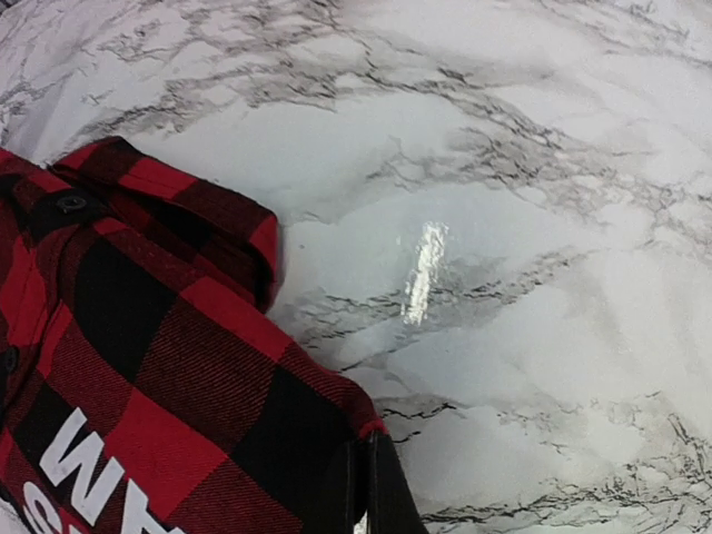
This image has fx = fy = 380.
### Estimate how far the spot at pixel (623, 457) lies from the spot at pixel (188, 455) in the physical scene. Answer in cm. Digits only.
16.9

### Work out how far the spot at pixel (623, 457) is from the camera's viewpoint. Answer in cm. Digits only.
12.0

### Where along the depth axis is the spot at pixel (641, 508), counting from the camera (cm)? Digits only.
11.2

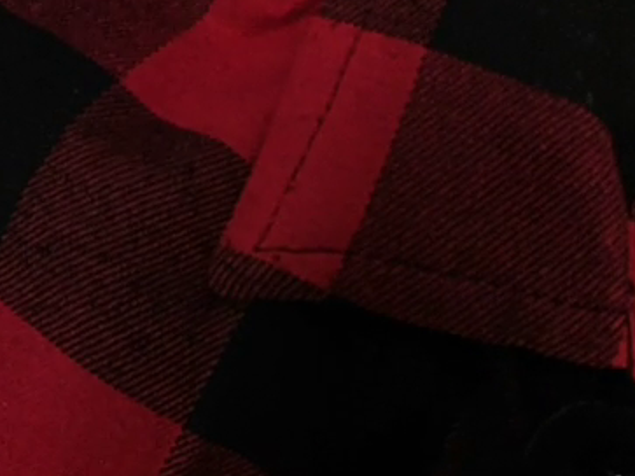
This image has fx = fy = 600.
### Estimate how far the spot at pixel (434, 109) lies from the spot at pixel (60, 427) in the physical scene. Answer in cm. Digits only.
6.9

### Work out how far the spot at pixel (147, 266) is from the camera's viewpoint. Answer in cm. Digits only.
8.2

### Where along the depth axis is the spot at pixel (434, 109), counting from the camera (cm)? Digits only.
7.9

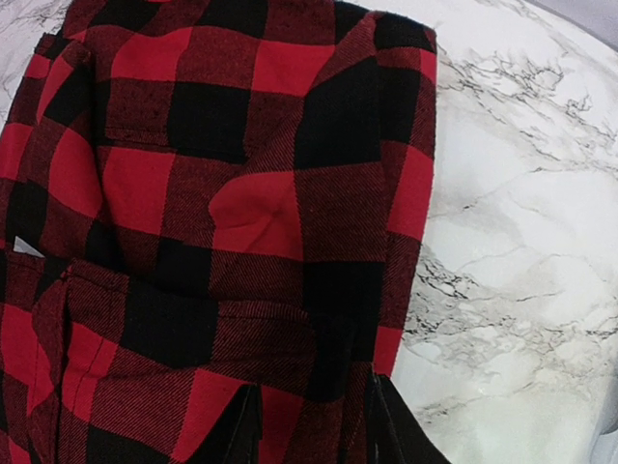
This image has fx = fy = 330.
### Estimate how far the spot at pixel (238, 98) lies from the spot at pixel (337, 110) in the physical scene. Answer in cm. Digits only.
5.3

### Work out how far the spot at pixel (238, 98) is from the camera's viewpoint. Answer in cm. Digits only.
14.5

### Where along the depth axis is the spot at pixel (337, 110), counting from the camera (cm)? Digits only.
11.9

